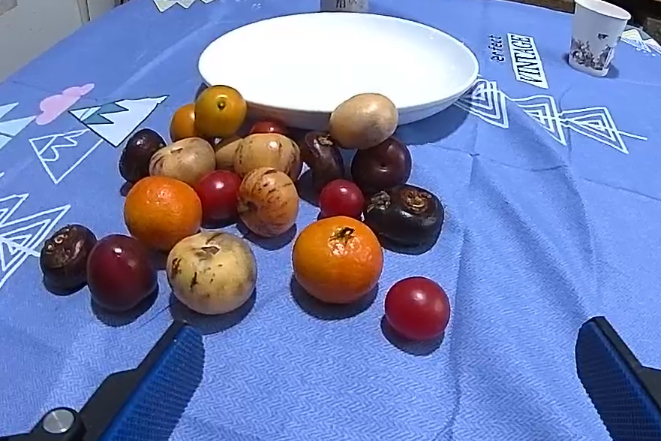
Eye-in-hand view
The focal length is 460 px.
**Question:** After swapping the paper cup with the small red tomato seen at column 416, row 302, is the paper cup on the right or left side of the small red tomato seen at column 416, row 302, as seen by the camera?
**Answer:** Left

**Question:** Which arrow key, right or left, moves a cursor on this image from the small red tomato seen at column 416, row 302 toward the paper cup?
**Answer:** Right

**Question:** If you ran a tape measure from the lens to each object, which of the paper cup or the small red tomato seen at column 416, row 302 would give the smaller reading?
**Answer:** The small red tomato

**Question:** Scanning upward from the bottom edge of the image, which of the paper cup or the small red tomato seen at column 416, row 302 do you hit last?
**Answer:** The paper cup

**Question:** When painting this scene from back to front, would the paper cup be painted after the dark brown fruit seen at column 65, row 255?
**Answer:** No

